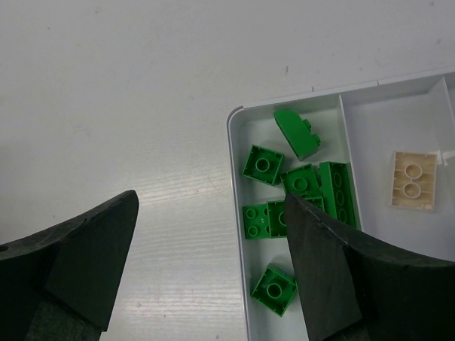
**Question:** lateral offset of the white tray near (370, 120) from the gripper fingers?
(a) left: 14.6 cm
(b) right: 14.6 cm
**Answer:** b

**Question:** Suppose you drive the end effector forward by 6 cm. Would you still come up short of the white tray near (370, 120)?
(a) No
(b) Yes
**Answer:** b

